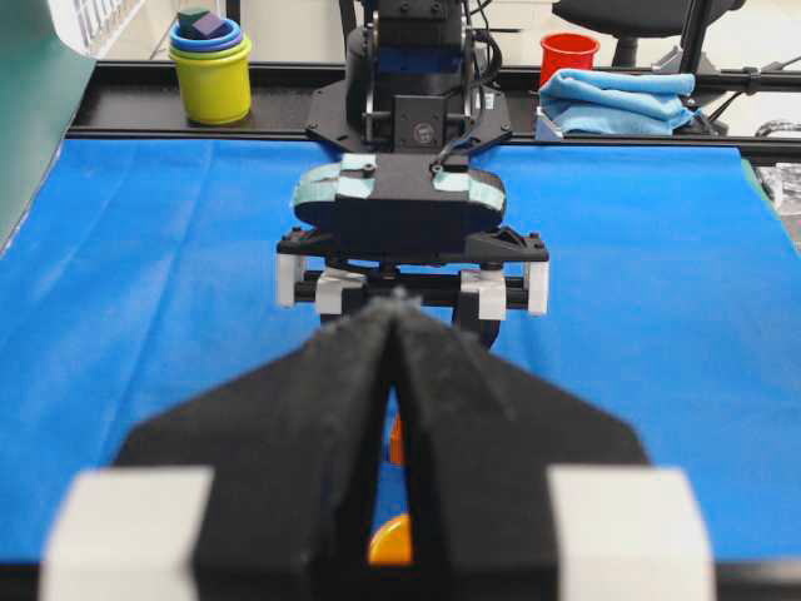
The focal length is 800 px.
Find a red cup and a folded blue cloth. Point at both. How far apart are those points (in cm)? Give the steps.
Red cup: pixel (570, 53), depth ≈ 96.1 cm
Folded blue cloth: pixel (620, 102), depth ≈ 89.1 cm
Offset across the image ≈ 8.6 cm
Depth offset = 96.1 − 89.1 = 7.0 cm
Total distance = √(offset across the image² + depth offset²) = √(8.6² + 7.0²) = 11.1 cm
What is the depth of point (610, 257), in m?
0.701
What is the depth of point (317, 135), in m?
0.846
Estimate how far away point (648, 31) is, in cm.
197.7
